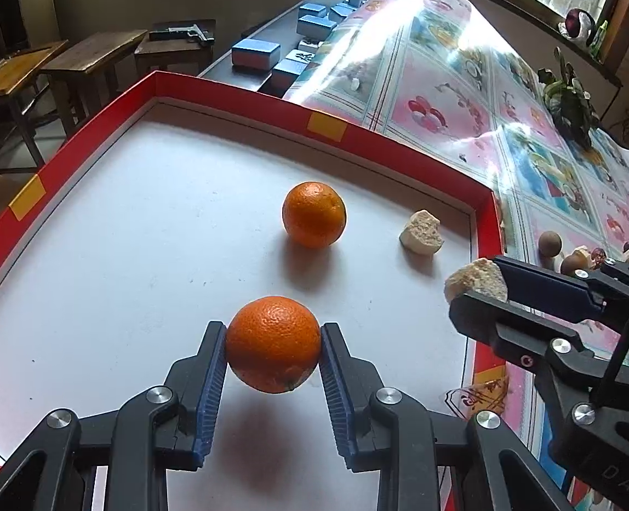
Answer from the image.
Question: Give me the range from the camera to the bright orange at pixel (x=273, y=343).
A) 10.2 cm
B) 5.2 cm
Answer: A

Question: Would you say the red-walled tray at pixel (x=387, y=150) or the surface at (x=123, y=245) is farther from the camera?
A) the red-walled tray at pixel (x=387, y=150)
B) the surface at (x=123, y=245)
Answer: A

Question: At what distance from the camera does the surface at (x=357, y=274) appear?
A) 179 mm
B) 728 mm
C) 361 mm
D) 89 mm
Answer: A

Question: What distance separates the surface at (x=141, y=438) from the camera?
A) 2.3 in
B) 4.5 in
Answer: A

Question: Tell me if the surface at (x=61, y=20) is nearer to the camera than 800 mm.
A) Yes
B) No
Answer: B

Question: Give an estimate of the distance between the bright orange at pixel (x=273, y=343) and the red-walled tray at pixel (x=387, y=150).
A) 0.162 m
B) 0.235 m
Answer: A

